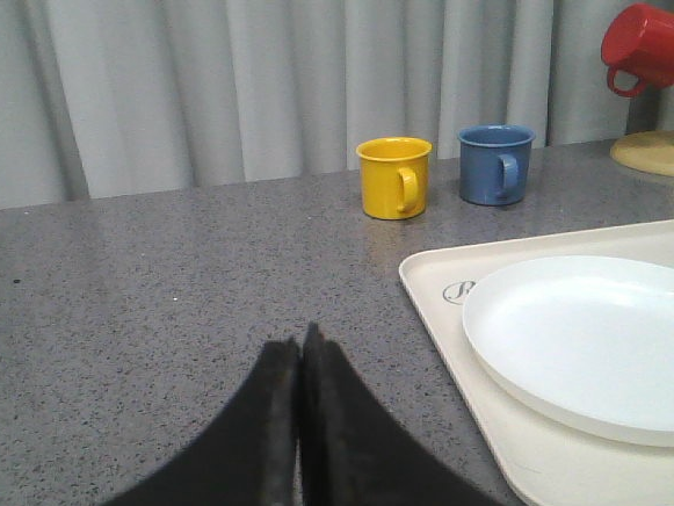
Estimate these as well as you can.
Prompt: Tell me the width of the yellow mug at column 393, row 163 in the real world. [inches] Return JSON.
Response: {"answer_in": 2.6}

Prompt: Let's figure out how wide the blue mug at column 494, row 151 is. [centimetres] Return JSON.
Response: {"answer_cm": 6.6}

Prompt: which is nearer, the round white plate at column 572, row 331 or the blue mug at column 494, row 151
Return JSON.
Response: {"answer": "round white plate"}

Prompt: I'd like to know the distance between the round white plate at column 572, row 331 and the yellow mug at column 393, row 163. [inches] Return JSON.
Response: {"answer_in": 9.2}

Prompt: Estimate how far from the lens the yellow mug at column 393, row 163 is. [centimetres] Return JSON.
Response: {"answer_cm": 54.9}

